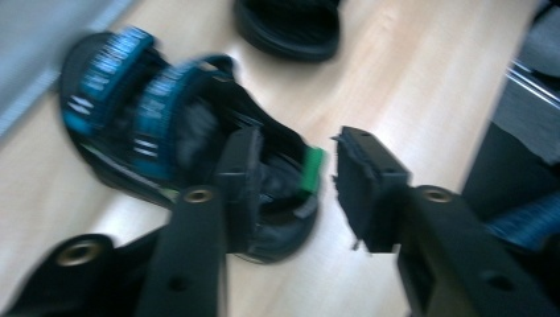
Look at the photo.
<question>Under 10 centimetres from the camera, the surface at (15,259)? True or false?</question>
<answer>false</answer>
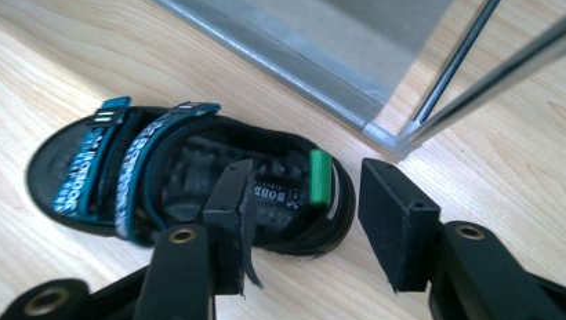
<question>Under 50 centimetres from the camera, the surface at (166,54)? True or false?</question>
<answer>true</answer>
